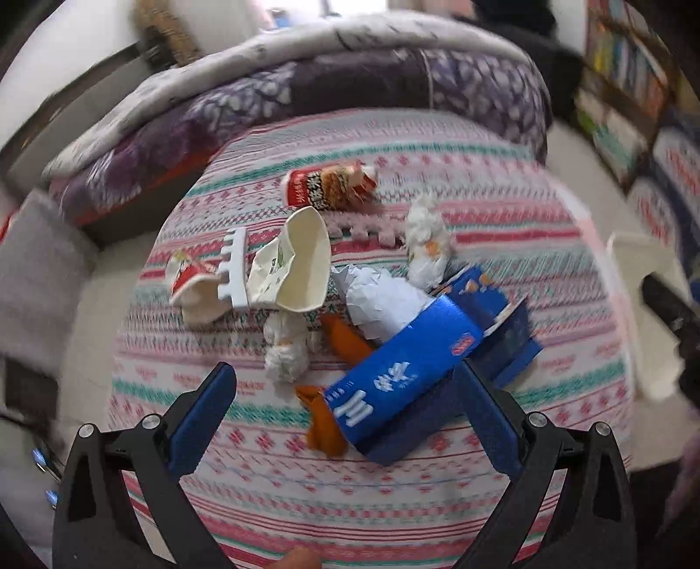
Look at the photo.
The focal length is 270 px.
For the red snack cup at [328, 186] and the orange wrapper at [323, 420], which is farther from the camera? the red snack cup
how far away is the crumpled white paper at [380, 301] from the camera in this shot
(in m) 0.185m
In the real world, how long is the red snack cup at [328, 186], in m? 0.098m
